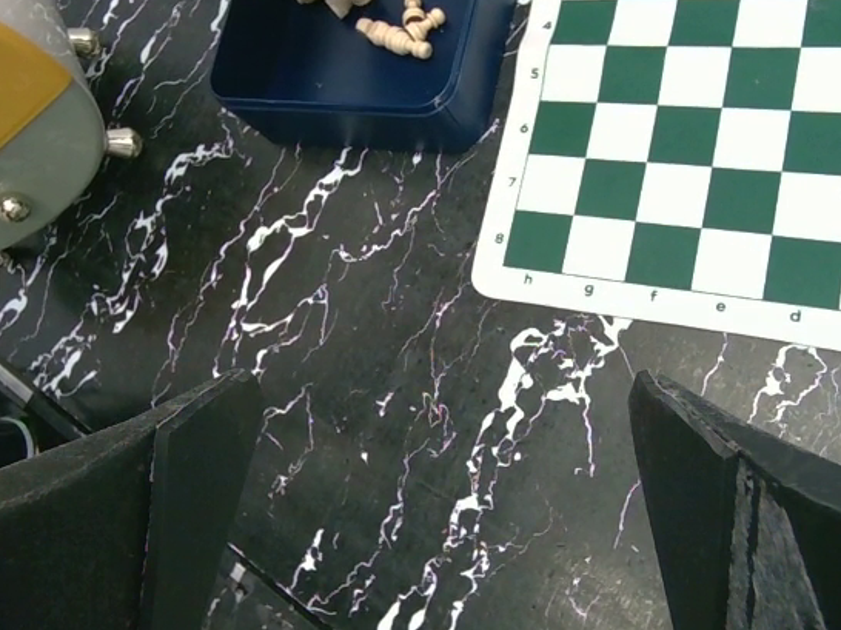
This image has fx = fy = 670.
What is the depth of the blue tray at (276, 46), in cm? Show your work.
Actual span ≈ 19.8 cm
Edges: (221, 35), (503, 42)
Apparent span = √((503 − 221)² + (42 − 35)²) = 282 px
Depth = focal length × actual span / apparent span = 670 × 19.8 / 282 = 47.0 cm
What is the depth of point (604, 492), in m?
0.36
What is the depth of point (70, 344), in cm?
52.0
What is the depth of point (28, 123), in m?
0.45
